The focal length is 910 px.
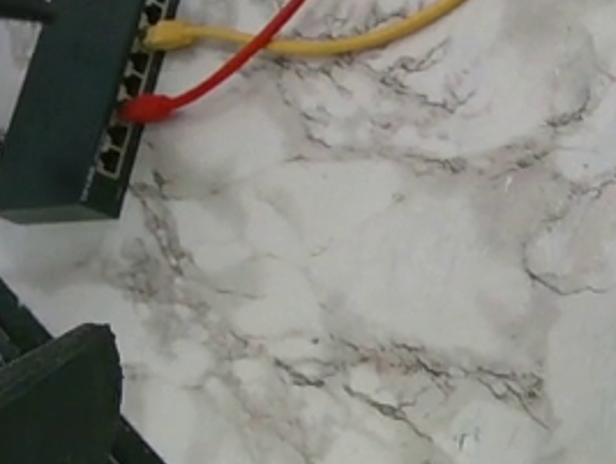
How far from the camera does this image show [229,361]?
39.9cm

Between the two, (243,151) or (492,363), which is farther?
(243,151)

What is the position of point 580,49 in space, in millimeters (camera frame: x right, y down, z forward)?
(101, -68, 325)

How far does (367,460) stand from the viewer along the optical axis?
33.1cm

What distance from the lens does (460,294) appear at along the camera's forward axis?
0.327m

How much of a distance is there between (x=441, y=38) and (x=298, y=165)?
8.6cm

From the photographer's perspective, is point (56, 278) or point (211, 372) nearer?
point (211, 372)

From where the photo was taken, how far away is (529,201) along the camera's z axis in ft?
1.045

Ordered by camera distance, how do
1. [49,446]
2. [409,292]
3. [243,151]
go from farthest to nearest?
[243,151]
[409,292]
[49,446]

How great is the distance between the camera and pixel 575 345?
288 mm

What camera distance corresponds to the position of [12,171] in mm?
535

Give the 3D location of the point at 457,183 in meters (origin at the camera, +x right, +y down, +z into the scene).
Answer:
(0.058, -0.019, 0.344)

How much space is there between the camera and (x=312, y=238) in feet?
1.275

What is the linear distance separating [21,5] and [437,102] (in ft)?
0.689

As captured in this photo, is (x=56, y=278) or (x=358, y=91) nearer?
(x=358, y=91)

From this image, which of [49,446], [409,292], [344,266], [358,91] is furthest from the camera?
[358,91]

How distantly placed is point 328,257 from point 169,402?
103 mm

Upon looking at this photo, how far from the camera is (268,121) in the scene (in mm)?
435

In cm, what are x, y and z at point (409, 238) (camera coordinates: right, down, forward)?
(4.0, 0.3, 35.2)

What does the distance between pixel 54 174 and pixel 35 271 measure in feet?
0.207

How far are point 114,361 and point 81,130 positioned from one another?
365 mm

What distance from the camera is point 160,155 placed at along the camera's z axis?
1.600 feet

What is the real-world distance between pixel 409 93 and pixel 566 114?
0.257 feet
